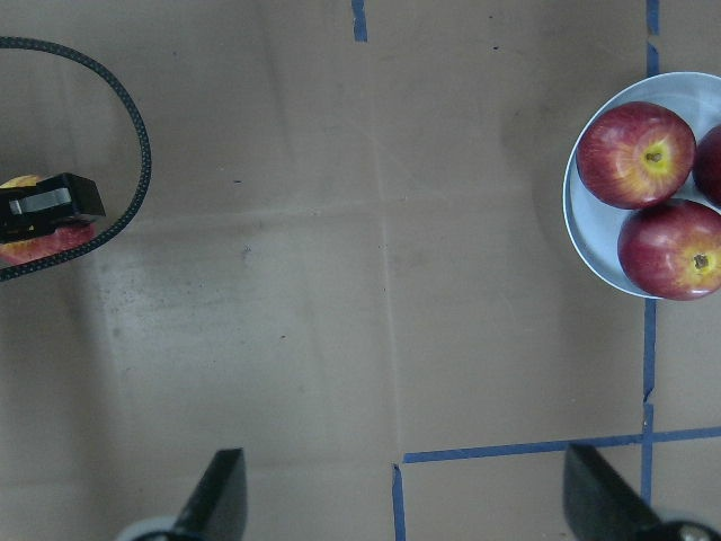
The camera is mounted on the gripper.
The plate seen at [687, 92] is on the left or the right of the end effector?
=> right
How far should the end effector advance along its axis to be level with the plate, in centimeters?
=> 28.4
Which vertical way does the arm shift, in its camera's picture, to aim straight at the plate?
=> up
